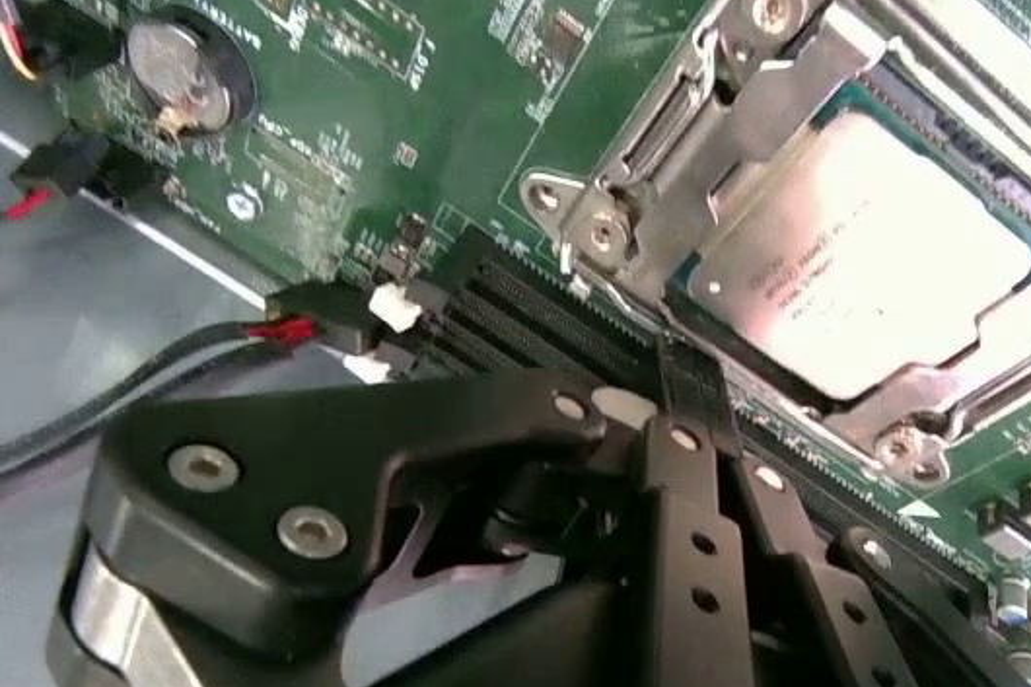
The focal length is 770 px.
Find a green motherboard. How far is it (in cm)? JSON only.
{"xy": [446, 78], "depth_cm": 12.9}
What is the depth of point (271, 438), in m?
0.08
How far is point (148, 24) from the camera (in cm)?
13.2
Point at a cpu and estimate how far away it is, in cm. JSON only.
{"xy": [884, 255], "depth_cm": 11.9}
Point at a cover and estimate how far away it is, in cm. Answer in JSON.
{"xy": [779, 71], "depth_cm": 10.5}
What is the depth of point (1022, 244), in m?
0.11
